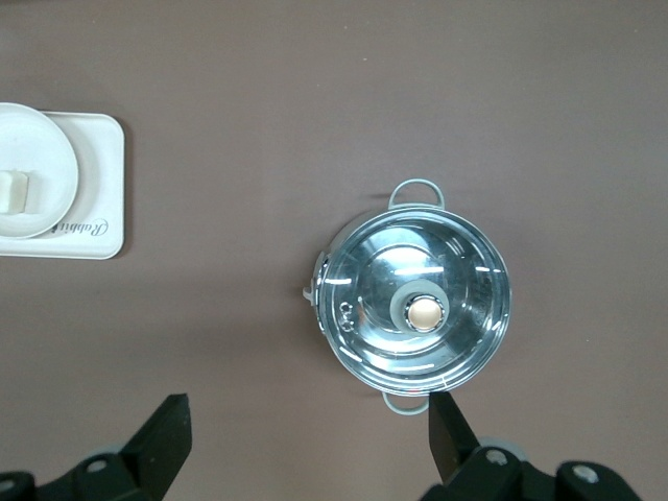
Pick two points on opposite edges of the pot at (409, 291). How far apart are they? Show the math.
Physical size ≈ 24.0 cm
Opposite edges: (343, 365), (481, 231)
Apparent size = √((481 - 343)² + (365 - 231)²) = 192 px
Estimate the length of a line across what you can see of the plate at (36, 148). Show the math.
Physical size ≈ 18.4 cm
Opposite edges: (39, 112), (39, 234)
Apparent size = 234 - 112 = 122 px
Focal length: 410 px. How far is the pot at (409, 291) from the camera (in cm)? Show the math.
Distance from the camera = focal length × physical size / apparent size = 410 × 24.0 / 192 = 51.2 cm
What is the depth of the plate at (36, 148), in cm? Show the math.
Distance from the camera = focal length × physical size / apparent size = 410 × 18.4 / 122 = 61.8 cm
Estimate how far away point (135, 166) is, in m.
0.619
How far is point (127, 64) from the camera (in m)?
0.607
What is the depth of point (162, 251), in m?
0.630
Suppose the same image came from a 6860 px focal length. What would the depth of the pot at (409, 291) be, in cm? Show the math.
Distance from the camera = focal length × physical size / apparent size = 6860 × 24.0 / 192 = 857.5 cm
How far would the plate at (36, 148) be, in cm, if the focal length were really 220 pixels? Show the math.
Distance from the camera = focal length × physical size / apparent size = 220 × 18.4 / 122 = 33.2 cm
